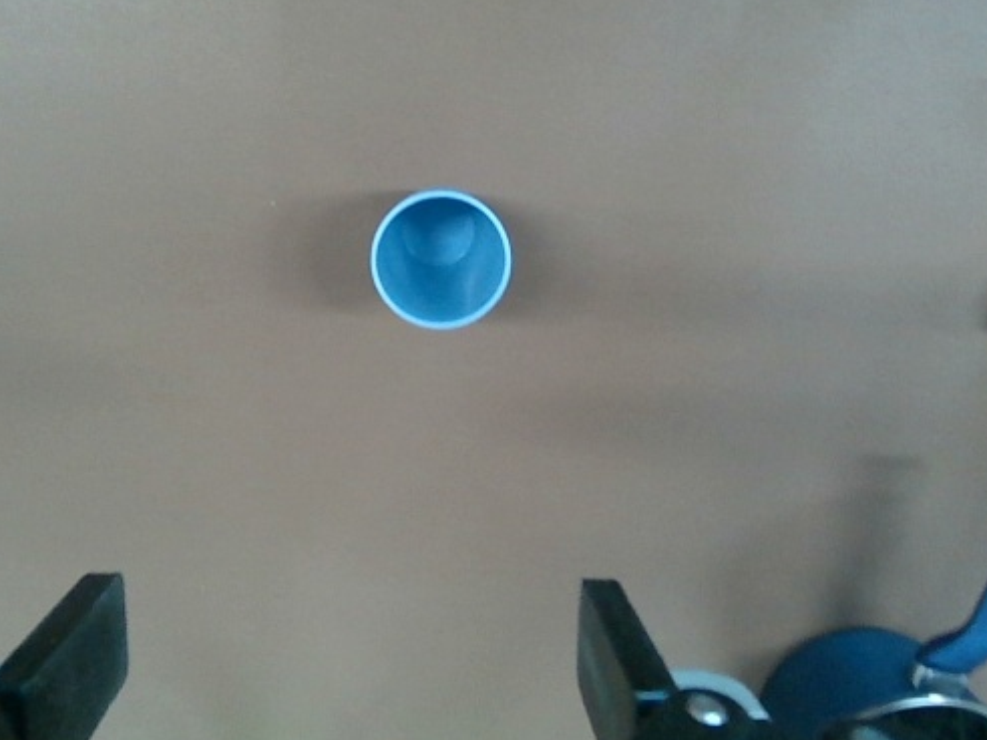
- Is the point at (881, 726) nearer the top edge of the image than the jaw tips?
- No.
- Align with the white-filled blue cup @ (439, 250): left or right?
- Right.
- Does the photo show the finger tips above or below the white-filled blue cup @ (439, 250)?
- Below.
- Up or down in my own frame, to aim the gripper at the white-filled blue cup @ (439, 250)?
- Up.
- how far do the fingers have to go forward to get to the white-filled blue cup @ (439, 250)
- About 38.4 centimetres.
